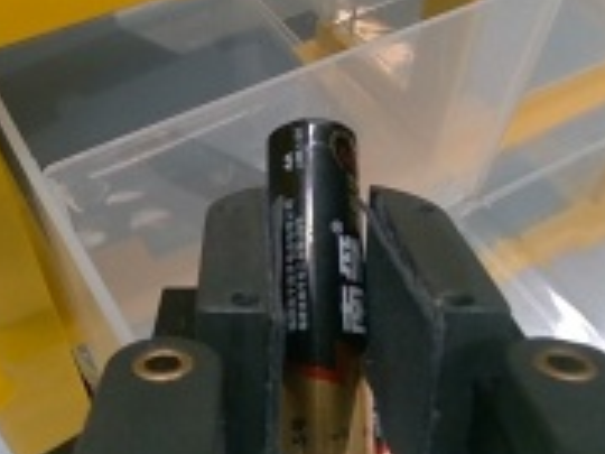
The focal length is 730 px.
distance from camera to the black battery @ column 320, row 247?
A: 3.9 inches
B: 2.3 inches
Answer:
A
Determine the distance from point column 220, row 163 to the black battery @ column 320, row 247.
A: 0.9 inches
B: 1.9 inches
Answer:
B
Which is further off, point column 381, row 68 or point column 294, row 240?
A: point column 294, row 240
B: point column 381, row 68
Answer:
B
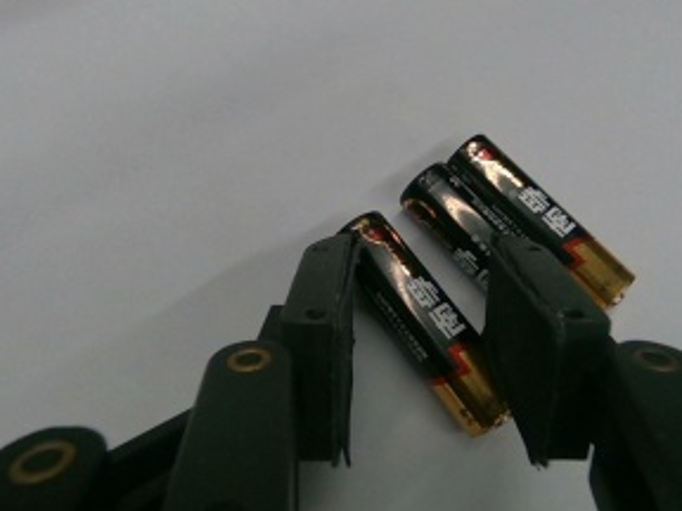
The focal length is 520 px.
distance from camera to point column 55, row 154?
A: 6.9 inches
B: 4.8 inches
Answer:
B
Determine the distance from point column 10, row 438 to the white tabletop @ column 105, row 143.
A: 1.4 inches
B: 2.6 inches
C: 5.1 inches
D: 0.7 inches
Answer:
B
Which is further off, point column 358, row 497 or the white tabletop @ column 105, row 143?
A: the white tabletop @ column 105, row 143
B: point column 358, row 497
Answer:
A
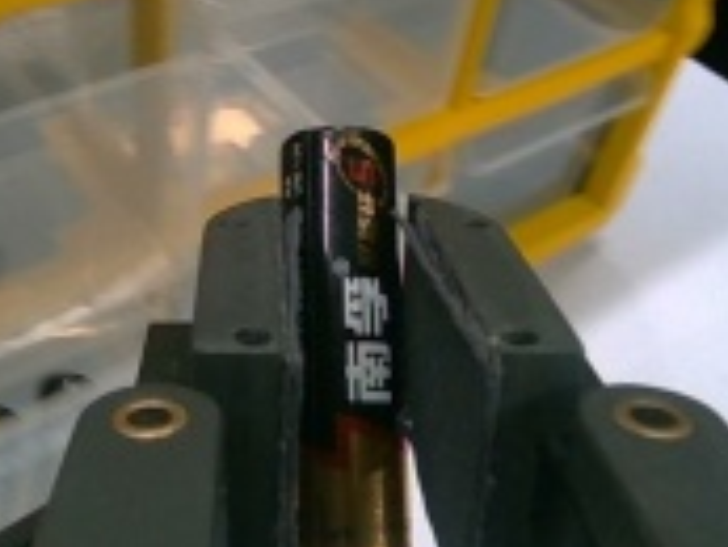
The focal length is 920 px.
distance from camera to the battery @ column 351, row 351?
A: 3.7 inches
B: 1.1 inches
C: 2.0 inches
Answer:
A
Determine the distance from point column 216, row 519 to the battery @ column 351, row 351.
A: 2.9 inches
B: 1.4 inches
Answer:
B
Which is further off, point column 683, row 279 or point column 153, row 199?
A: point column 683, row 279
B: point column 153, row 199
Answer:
A
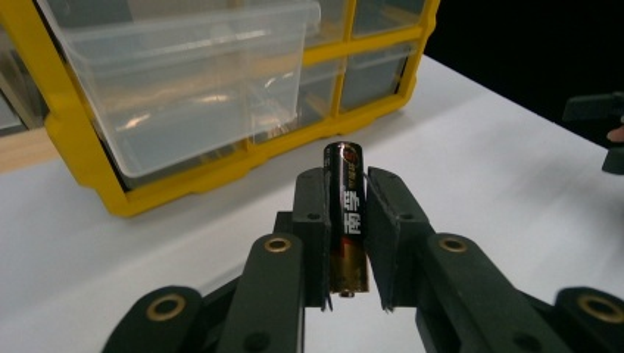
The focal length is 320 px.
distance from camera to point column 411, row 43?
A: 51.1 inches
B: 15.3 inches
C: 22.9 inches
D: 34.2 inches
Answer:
B
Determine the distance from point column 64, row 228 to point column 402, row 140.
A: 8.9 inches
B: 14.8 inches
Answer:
B
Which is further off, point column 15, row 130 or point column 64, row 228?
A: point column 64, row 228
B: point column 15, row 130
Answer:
B
